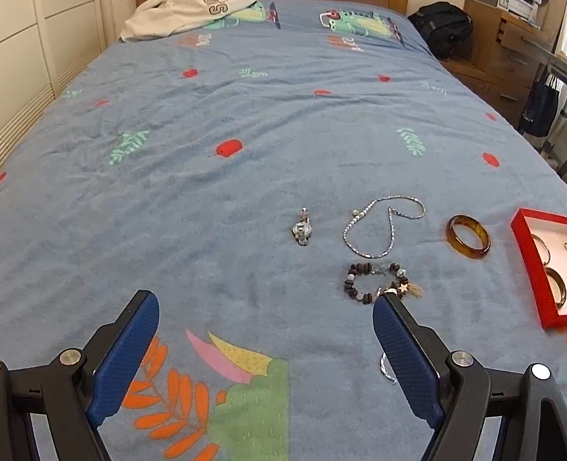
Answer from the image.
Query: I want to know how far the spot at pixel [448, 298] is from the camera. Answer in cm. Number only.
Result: 32.7
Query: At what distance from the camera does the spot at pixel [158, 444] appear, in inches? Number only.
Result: 8.5
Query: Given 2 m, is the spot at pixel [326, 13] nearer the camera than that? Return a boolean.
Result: true
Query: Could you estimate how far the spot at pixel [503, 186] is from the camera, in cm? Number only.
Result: 48.9
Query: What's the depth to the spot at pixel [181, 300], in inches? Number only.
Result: 12.2
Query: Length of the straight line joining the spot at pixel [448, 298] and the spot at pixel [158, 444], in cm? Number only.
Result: 34.9
